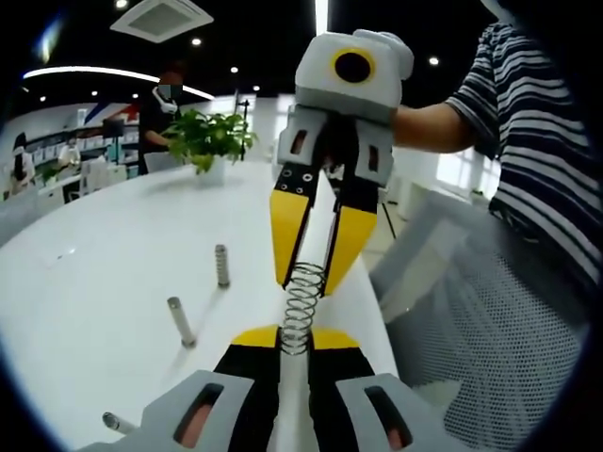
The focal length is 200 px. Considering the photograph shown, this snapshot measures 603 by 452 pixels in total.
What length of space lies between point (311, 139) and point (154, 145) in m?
1.409

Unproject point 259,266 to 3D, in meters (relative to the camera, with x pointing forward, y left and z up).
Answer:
(0.290, 0.060, -0.048)

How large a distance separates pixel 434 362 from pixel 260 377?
0.643 ft

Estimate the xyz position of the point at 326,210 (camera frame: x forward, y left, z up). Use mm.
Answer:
(589, -80, 69)

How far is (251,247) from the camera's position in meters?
0.339

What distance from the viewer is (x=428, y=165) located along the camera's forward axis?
3.138 metres

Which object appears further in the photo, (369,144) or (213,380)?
(369,144)

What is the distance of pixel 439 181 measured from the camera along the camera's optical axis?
301.6cm

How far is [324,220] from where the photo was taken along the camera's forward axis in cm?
50.0

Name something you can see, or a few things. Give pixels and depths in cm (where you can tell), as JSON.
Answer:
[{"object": "bare upright metal pin", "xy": [180, 321], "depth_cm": 13.2}, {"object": "small coiled steel spring", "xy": [300, 305]}]

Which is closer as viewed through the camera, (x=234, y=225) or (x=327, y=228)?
(x=234, y=225)

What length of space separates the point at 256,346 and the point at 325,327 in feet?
0.447

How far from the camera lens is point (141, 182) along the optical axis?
0.785 meters

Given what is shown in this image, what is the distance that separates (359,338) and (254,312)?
0.118 m

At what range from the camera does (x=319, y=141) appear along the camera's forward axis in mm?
126

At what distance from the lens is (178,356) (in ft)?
0.434

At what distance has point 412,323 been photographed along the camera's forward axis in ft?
0.698

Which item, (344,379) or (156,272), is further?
(156,272)
